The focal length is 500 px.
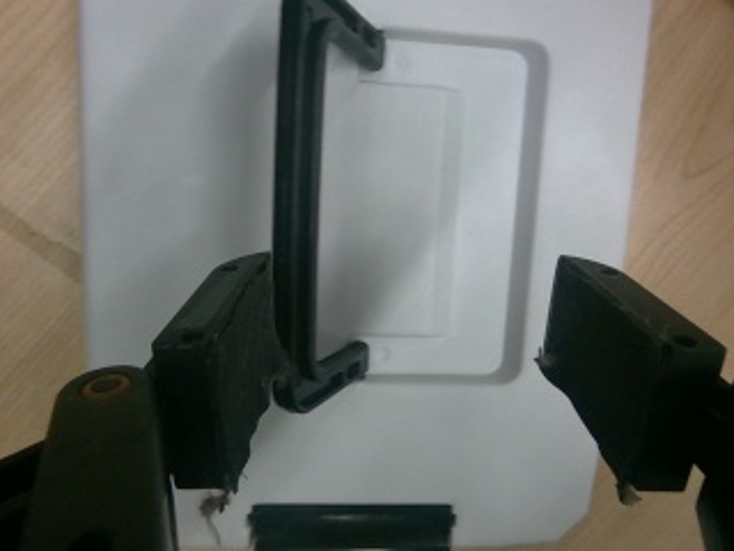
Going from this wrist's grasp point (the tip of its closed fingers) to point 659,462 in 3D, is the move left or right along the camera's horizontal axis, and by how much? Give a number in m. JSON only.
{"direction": "right", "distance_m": 0.035}

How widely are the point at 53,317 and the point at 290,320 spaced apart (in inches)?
4.90

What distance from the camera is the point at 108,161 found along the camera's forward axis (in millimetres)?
152

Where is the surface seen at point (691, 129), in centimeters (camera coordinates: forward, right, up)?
(18.6, 12.2, 5.5)

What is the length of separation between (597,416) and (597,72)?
4.69 inches

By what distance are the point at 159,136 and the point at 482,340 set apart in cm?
12.3

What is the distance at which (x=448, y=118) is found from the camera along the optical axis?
0.159 m

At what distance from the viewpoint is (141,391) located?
0.067m

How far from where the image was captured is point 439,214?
0.533 ft

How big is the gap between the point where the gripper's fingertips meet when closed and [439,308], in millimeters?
55

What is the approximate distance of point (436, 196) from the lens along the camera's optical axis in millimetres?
162

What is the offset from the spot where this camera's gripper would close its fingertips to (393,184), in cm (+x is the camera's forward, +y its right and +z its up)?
(4.6, -0.1, 3.7)

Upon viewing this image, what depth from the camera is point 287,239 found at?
100 millimetres

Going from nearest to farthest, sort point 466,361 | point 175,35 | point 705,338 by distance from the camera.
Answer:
point 705,338
point 175,35
point 466,361

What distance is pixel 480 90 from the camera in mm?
158

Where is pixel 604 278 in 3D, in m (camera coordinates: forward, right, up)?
(0.091, 0.044, -0.001)

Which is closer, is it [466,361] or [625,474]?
[625,474]

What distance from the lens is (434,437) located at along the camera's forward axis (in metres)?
0.171

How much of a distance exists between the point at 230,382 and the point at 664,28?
19.8 centimetres

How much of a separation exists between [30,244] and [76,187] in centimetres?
2.7

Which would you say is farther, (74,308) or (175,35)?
(74,308)

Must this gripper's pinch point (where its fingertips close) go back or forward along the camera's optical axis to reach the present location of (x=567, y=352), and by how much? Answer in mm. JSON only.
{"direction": "back", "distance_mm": 17}

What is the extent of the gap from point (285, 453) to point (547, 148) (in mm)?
133

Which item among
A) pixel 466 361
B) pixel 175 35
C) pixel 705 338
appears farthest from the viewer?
pixel 466 361

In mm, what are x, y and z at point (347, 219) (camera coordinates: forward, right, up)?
(160, -6, 18)

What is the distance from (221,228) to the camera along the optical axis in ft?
0.515
